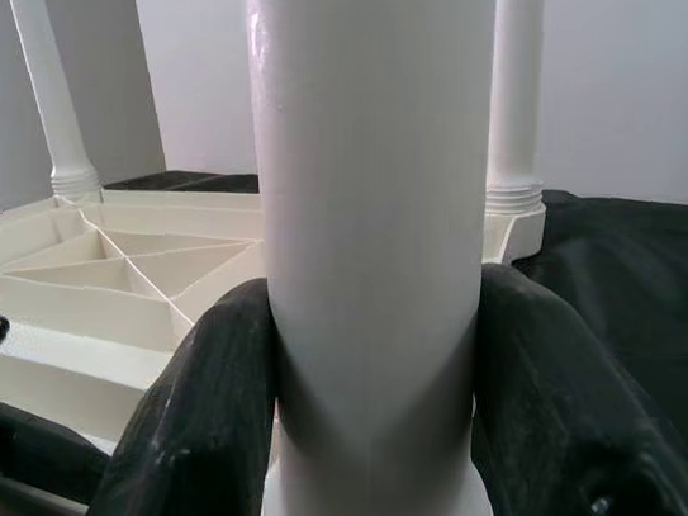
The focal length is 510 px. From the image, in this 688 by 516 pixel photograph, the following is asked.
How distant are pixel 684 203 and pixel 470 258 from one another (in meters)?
0.532

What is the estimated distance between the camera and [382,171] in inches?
2.70

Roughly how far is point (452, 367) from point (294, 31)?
0.053 meters

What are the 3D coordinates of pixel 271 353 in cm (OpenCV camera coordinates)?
(-1.2, 1.5, 8.2)

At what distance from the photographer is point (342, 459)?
0.263ft

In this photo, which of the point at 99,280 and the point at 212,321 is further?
the point at 99,280

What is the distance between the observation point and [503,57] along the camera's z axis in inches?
14.45

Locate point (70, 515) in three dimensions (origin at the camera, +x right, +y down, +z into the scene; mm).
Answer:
(-100, 94, 183)

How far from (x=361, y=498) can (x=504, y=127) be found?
34.6 cm

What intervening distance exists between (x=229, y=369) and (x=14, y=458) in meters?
0.175

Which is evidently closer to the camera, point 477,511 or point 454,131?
point 454,131

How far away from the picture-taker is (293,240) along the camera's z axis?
75 millimetres

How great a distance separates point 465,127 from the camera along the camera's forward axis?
71 mm

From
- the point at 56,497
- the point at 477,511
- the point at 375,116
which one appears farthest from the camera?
the point at 56,497

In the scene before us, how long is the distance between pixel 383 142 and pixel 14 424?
0.634 feet

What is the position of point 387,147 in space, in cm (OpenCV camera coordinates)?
(0.6, -1.5, 6.8)

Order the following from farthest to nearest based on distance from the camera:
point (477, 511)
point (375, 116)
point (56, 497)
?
point (56, 497)
point (477, 511)
point (375, 116)

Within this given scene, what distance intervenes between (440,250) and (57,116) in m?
0.600

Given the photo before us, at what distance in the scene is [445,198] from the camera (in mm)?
72

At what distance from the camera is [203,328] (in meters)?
0.074

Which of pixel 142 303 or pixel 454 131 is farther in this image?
pixel 142 303

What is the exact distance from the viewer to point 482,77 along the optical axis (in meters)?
0.072

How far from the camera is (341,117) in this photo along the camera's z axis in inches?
2.66
